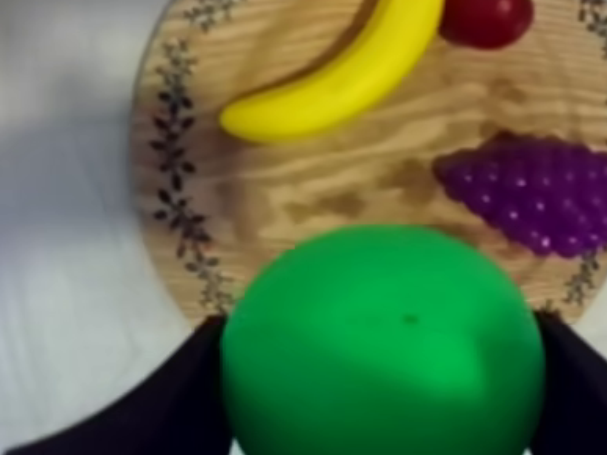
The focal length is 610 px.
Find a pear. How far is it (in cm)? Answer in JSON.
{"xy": [385, 358], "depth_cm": 10.6}
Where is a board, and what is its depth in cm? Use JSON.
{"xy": [312, 190], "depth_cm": 35.3}
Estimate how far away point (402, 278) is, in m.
0.114
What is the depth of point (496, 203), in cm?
35.0
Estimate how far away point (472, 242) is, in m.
0.386
